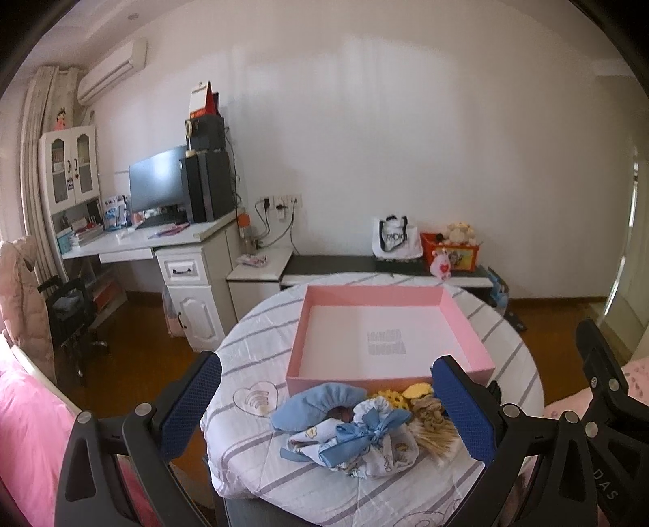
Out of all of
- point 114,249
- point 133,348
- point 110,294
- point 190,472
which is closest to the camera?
point 190,472

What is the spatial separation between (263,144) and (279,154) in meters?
0.127

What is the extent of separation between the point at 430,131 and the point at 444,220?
0.600 meters

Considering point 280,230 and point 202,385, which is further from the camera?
point 280,230

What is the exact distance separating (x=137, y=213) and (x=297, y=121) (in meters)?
1.431

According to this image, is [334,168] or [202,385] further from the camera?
[334,168]

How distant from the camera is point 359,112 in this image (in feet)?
4.205

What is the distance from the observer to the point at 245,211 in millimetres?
1593

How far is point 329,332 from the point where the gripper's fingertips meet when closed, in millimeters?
240

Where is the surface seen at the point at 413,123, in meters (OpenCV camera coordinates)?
(0.535, -0.991, 1.282)

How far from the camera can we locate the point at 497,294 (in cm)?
131.6

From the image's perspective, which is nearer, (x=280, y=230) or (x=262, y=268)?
(x=262, y=268)

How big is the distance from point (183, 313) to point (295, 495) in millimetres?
1399

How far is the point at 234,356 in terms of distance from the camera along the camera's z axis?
0.326m

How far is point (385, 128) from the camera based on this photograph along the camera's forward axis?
4.316 feet

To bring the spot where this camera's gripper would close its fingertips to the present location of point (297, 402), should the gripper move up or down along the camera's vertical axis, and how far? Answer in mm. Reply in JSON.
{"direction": "down", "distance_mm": 78}

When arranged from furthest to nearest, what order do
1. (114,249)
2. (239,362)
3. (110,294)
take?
(110,294) > (114,249) > (239,362)

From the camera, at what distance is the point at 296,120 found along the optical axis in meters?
1.328

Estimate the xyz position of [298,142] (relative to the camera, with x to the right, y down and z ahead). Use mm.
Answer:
(-177, -872, 1393)

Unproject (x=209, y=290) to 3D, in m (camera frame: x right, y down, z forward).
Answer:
(-0.617, 0.036, 1.228)

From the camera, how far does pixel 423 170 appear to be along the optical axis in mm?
1410

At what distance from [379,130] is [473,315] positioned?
1.366m

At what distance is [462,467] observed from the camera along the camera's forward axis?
16.2 cm

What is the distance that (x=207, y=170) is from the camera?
1182 mm

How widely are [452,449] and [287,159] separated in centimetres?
161.2

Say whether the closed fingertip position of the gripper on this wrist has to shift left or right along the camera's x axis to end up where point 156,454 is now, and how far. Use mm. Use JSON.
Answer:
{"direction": "left", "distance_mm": 44}

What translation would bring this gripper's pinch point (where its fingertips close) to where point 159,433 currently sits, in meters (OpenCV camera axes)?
(-0.049, 0.009, -0.078)
